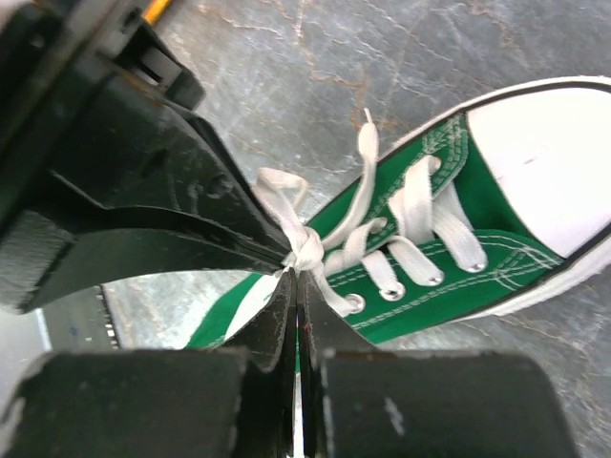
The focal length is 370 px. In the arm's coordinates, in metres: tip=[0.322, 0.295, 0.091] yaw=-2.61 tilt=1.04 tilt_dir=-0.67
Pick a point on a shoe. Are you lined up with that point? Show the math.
Shoe: at (480, 218)
Where the gripper would land, going straight down: (299, 281)
Offset right in the image ~ 0.064 m
Offset up in the image ~ 0.025 m
Image right, in the arm's axes = (cos(yaw), sin(yaw)) = (cos(-2.61), sin(-2.61)) = (-0.862, -0.507)
Image up, in the arm's axes = (-sin(yaw), cos(yaw)) = (0.507, -0.862)
Move = offset right * image right + offset up * image up = 0.064 * (-0.862, -0.507) + 0.025 * (0.507, -0.862) = (-0.042, -0.054) m
Goal = tip + move = (0.322, 0.295) + (-0.042, -0.054) = (0.280, 0.241) m
Length of the move = sqrt((-0.042)**2 + (-0.054)**2) = 0.068 m
Lined up (within 0.02 m)? 0.068 >= 0.02, so no
